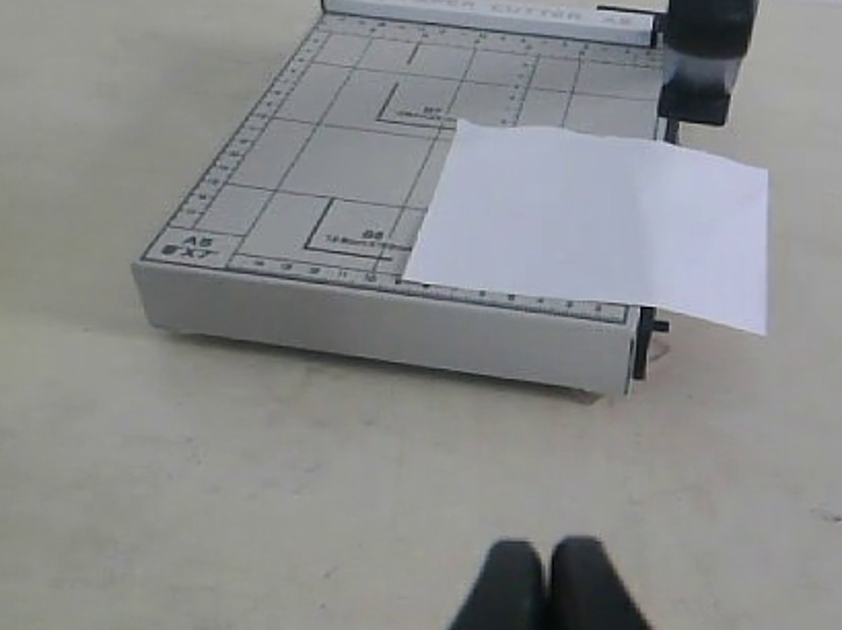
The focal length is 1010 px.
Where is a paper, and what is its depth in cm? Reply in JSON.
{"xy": [542, 213], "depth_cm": 38.4}
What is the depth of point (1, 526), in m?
0.320
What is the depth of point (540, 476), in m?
0.340
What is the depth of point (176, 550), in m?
0.315
